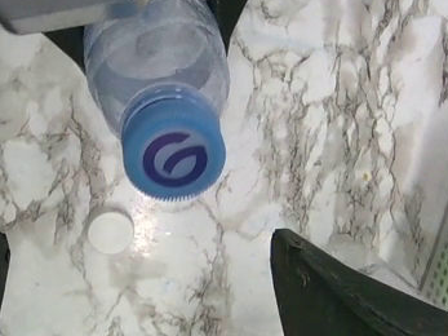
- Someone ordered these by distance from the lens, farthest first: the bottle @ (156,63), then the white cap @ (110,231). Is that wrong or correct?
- Wrong.
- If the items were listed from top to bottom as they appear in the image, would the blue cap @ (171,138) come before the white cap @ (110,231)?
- Yes.
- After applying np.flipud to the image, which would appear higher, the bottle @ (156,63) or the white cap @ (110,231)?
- The white cap.
